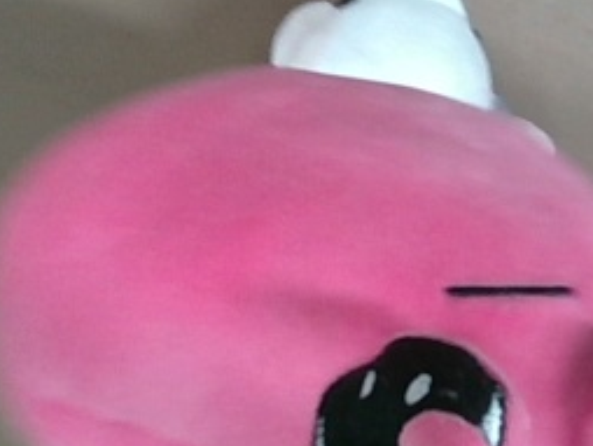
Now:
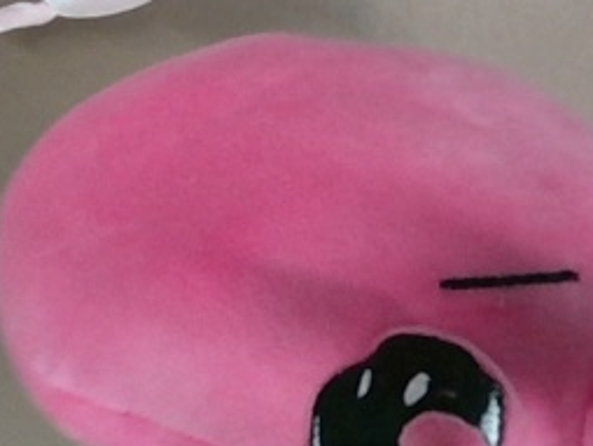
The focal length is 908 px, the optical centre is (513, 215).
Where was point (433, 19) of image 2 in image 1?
out of view
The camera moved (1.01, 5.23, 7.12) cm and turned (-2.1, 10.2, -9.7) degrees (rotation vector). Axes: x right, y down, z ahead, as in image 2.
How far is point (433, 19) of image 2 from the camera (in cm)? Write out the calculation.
Same point in image 1: out of view, so can't triangulate
Depth by eye ≈ 55.6 cm
